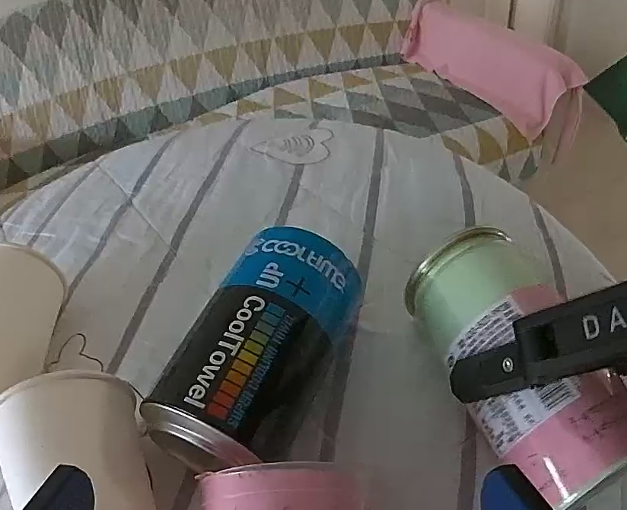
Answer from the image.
From the viewpoint of this photo, point column 621, row 305 is 11 centimeters away.
The camera sees the patterned sofa at column 173, row 39 at a depth of 115 centimeters.
Seen from the camera, the striped cloth at column 295, row 183 lies at a depth of 36 centimeters.
Measured from the camera, point column 437, row 237 is 31 centimeters away.
Given point column 288, row 340 and point column 347, row 263, the farther one from the lens is point column 347, row 263.
Point column 95, row 41 sits deeper in the scene than point column 294, row 251, by 84 centimeters.
